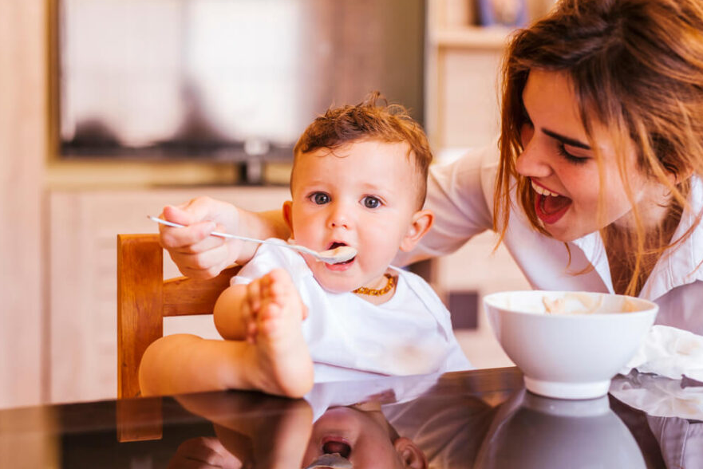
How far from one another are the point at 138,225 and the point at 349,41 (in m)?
1.03

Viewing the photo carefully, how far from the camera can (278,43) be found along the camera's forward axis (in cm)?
284

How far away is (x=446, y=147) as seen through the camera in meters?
3.13

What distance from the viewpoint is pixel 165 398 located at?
2.26 ft

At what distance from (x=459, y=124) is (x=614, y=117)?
7.60 ft

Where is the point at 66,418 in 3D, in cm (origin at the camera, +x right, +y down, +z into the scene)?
(-23, 15, 63)

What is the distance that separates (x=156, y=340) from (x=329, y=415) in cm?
32

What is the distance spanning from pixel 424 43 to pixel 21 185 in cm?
146

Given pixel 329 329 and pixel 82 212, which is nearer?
pixel 329 329

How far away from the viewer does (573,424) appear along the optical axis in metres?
0.65

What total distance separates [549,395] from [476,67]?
8.52 feet

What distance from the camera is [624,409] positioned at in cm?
71

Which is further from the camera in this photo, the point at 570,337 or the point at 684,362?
the point at 684,362

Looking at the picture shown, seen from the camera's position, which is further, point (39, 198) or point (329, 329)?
point (39, 198)

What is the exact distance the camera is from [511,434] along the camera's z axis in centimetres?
63

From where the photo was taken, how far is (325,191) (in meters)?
0.97

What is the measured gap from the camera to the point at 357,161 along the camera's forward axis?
0.97 metres

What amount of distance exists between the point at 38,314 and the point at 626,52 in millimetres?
2080

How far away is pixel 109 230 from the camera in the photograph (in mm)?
2493

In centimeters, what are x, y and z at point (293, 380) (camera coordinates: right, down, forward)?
(-5, 13, 68)

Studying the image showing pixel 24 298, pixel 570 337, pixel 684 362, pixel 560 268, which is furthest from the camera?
pixel 24 298

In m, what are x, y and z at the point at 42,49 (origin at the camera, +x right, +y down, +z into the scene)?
(-0.96, -0.58, 2.48)

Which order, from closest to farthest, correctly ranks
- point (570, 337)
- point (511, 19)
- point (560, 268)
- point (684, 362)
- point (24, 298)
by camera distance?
1. point (570, 337)
2. point (684, 362)
3. point (560, 268)
4. point (24, 298)
5. point (511, 19)
